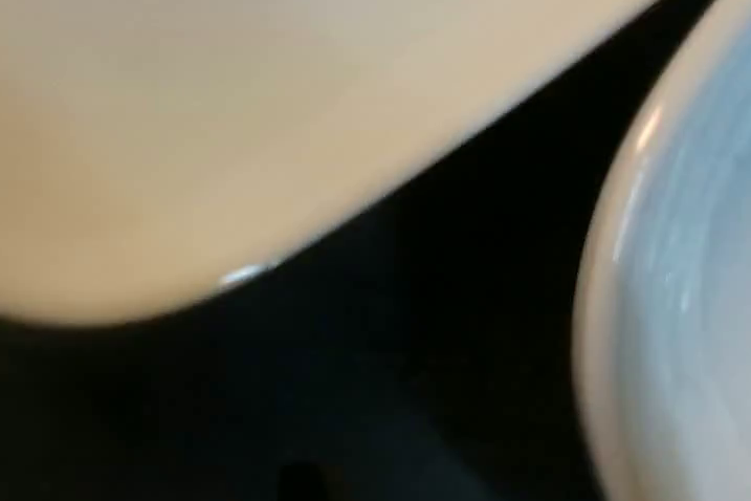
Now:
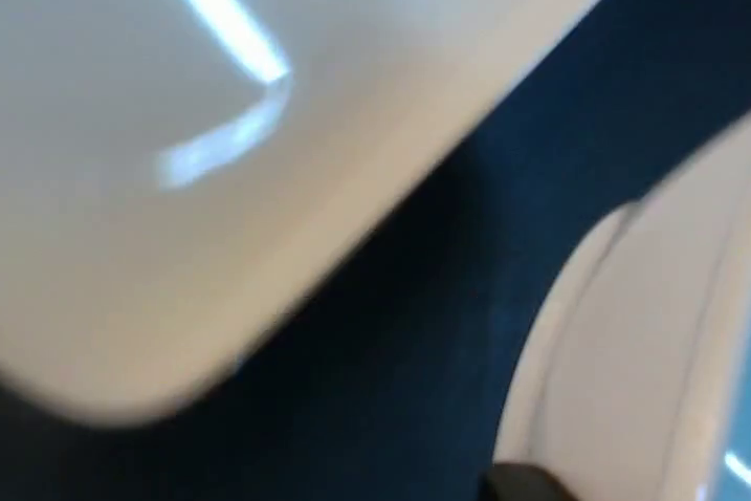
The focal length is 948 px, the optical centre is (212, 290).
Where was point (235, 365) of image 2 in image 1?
[276, 279]
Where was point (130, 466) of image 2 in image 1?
[82, 426]
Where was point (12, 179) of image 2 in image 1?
out of view
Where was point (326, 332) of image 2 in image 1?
[438, 242]
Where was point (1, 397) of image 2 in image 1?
out of view
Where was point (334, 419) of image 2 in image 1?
[431, 389]
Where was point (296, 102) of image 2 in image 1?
out of view
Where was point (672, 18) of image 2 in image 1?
out of view
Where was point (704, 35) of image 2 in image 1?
out of view
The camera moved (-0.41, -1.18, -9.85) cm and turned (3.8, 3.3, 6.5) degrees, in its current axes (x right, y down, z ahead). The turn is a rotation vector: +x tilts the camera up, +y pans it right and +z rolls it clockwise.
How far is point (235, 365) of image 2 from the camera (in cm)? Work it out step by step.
Match in image 1: (276, 279)
Lens distortion: small
With the camera's turn undone = (276, 279) rotated by (-3.8, -3.3, -6.5) degrees = (223, 338)
Disparity in y = 338 − 365 = -27 px
Pixels from centre = 338 − 290 = 48 px
Depth = (focal length × move down − pixels from centre × move ahead) ÷ disparity = (948 × (-1.18) − 48 × (-9.85)) ÷ (-27) = (-1118.64 − (-472.8)) ÷ (-27) = -645.84 ÷ (-27) = 23.9 cm
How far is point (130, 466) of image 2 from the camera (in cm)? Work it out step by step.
Match in image 1: (82, 426)
Lens distortion: small
With the camera's turn undone = (82, 426) rotated by (-3.8, -3.3, -6.5) degrees = (44, 510)
Disparity in x = 44 − 130 = -86 px
Pixels from centre = 44 − 212 = -168 px
Depth = (focal length × move right − pixels from centre × move ahead) ÷ disparity = (948 × (-0.41) − (-168) × (-9.85)) ÷ (-86) = (-388.68 − 1654.8) ÷ (-86) = -2043.48 ÷ (-86) = 23.8 cm
